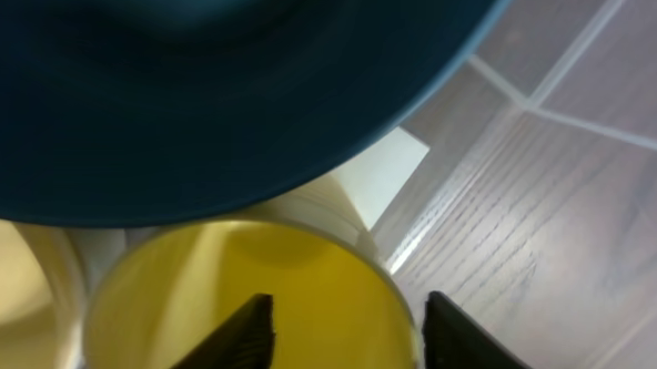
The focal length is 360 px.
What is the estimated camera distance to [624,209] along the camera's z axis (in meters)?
0.18

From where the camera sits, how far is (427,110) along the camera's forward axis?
16.2 cm

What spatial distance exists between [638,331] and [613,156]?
0.11 meters

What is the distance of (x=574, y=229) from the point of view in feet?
0.59

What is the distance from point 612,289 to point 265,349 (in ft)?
0.65

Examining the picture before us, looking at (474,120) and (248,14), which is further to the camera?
(474,120)

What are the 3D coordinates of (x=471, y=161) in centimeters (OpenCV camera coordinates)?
(6.8, -1.1, 16.9)

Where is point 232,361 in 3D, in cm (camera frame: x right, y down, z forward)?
(-1.7, 3.2, 6.5)

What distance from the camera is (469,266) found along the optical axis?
183 millimetres

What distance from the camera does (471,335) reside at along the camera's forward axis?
6.8 centimetres

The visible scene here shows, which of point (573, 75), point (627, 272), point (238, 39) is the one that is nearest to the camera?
point (238, 39)

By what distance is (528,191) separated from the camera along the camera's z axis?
0.571 ft

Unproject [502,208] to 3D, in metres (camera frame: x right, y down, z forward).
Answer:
(0.086, 0.012, 0.176)

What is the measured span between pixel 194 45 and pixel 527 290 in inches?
7.85

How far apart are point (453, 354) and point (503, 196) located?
0.12 m

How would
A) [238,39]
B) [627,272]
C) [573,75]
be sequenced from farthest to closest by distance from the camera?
1. [627,272]
2. [573,75]
3. [238,39]

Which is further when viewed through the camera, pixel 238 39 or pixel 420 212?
pixel 420 212

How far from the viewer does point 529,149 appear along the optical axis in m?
0.17

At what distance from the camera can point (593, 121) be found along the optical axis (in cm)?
16.6

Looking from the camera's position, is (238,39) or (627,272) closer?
(238,39)

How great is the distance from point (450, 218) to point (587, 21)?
0.11m

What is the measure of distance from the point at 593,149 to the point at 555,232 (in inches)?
1.77

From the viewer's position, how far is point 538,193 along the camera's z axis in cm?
17.5
